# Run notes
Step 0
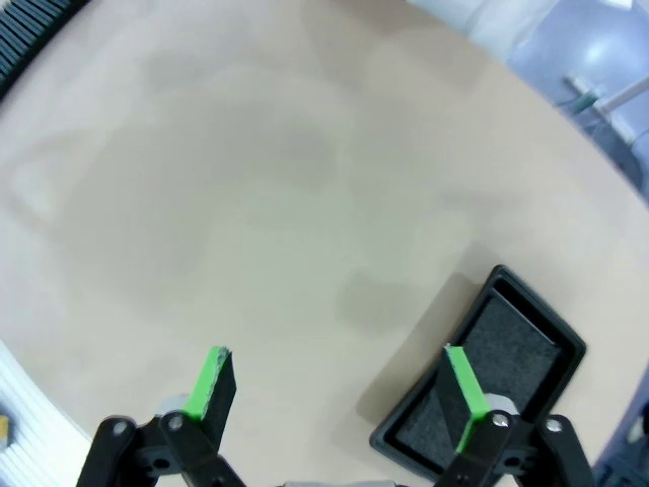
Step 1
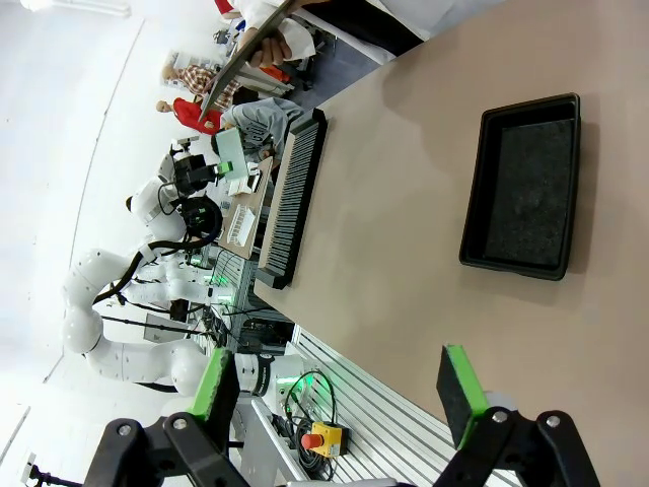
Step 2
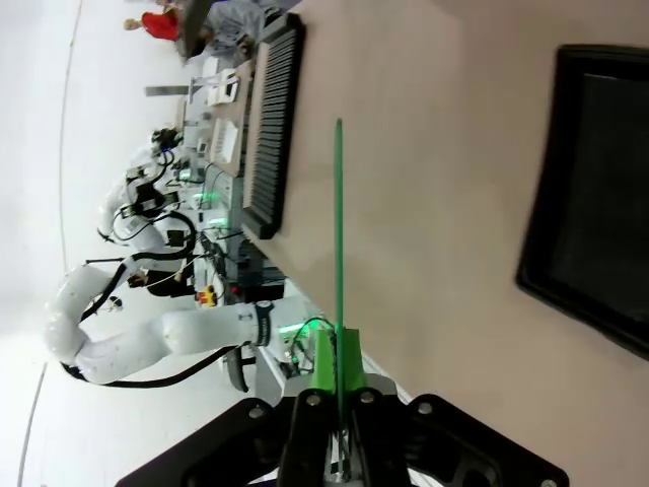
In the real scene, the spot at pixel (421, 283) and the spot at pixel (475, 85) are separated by 218 millimetres, point to point.
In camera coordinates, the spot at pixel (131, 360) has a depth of 781 millimetres.
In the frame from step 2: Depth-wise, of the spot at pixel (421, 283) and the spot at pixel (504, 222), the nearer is the spot at pixel (504, 222).
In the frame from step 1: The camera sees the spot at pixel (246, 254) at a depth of 2056 millimetres.
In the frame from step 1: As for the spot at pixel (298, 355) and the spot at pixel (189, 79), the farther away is the spot at pixel (189, 79).
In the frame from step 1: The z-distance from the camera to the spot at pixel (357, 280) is 648 millimetres.
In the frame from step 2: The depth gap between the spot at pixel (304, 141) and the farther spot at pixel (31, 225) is 3420 millimetres.
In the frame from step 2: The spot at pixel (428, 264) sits 384 millimetres from the camera.
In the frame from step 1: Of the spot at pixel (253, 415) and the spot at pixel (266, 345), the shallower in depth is the spot at pixel (253, 415).
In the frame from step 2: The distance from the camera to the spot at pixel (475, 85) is 310 millimetres.
